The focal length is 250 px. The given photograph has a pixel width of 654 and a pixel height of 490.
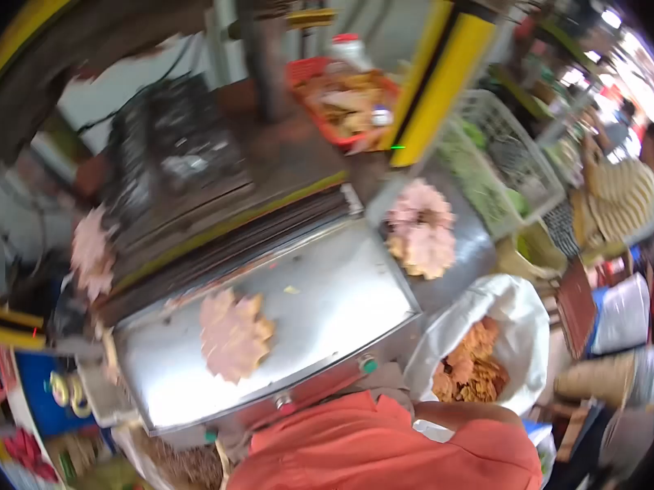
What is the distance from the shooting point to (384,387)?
0.410 meters

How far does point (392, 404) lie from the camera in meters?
0.378

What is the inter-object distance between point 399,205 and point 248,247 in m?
0.248

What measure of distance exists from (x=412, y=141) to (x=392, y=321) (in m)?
0.306

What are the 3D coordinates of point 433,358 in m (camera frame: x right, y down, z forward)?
(0.234, 0.246, 0.473)

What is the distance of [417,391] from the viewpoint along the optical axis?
47.4 cm

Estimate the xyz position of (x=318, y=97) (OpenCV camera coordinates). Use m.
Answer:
(-0.015, -0.293, 0.436)

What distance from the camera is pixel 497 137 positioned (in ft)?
2.332

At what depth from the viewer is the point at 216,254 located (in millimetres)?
341

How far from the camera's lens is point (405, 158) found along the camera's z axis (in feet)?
0.749

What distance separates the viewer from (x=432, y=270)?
38.2cm

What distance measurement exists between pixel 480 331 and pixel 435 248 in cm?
46.1

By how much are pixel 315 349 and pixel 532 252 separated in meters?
1.054

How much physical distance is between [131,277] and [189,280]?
0.094 m

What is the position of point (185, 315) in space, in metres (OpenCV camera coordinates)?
(-0.234, 0.116, 0.357)

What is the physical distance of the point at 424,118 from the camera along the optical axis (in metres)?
0.180

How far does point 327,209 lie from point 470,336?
0.579 m

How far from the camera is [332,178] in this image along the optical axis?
36.7 centimetres
